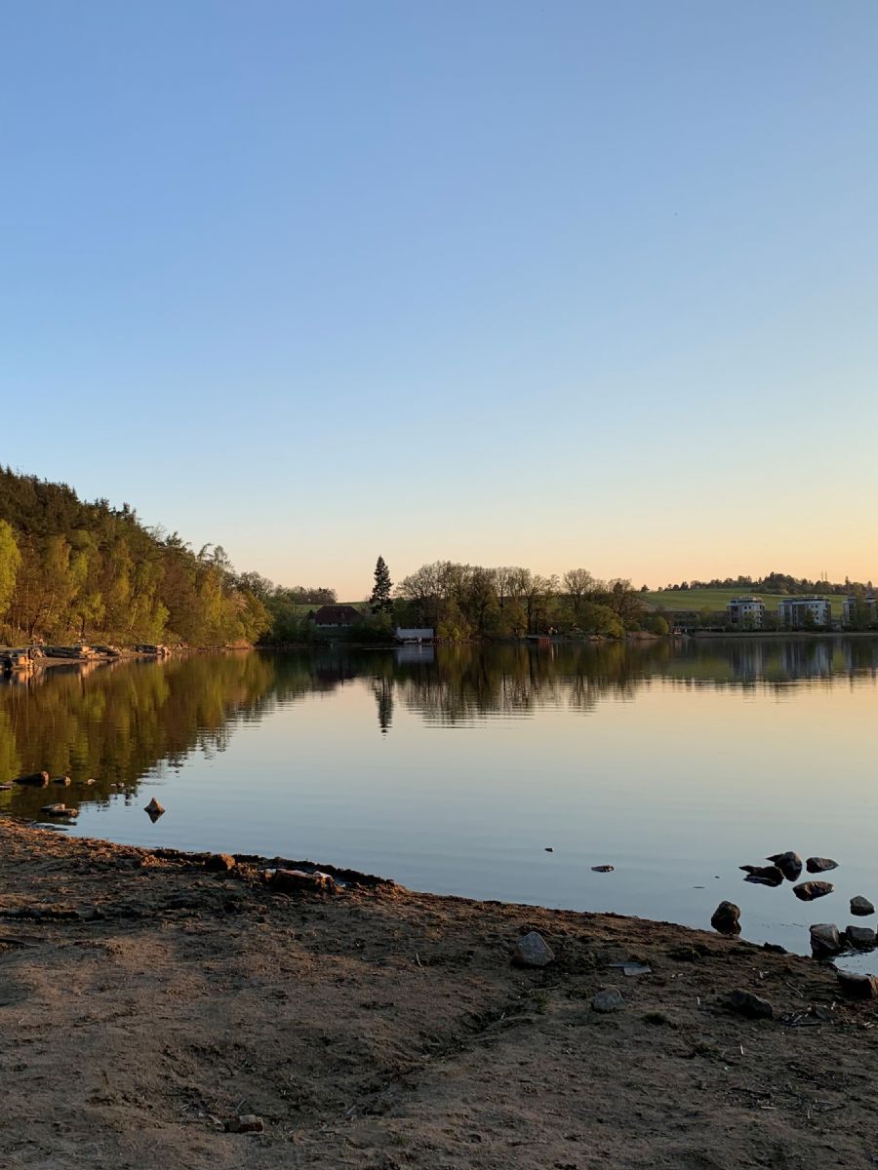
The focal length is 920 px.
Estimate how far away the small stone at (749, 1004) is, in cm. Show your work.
Edges: (725, 996), (774, 1016)
True size ≈ 42.6 cm
Apparent size = √((774 − 725)² + (1016 − 996)²) = 53 px
Distance from the camera = focal length × true size / apparent size = 920 × 42.6 / 53 = 739.5 cm
